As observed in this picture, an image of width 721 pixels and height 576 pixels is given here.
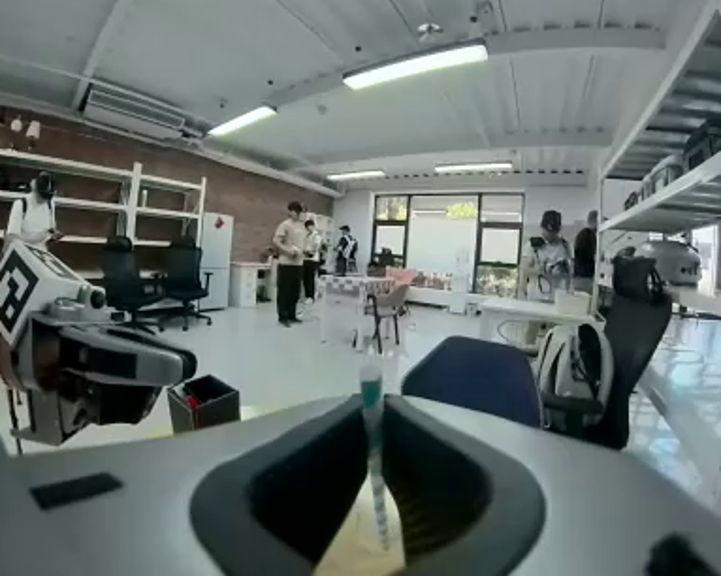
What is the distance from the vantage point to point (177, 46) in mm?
1923

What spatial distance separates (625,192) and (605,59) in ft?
10.475

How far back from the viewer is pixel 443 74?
7.605ft

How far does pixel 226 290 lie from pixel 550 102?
5299 mm

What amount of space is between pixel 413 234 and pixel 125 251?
459.0 centimetres

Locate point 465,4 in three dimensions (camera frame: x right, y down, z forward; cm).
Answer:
(74.3, -202.7, 138.9)

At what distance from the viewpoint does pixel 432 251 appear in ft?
17.328

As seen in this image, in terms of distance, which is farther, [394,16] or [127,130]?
[127,130]

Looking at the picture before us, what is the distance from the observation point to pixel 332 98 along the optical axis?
3011 millimetres

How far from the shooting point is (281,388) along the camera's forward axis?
2269 mm

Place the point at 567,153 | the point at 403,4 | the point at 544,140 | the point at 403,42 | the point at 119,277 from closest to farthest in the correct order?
the point at 403,4 < the point at 403,42 < the point at 119,277 < the point at 544,140 < the point at 567,153

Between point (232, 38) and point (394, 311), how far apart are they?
3.346 metres

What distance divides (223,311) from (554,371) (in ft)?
14.777

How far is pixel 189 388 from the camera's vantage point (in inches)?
17.96

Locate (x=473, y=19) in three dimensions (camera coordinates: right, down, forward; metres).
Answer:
(0.838, -2.010, 1.504)

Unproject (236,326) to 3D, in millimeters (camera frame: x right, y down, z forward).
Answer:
(-1678, 540, 3720)

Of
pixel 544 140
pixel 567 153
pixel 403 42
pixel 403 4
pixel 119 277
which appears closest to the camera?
pixel 403 4

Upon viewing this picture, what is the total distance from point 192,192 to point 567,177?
21.587 feet

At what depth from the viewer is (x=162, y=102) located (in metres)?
2.886

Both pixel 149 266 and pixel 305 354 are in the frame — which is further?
pixel 149 266

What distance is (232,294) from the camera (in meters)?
4.872

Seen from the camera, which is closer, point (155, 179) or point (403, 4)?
point (403, 4)

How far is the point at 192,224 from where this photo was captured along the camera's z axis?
413.2 cm
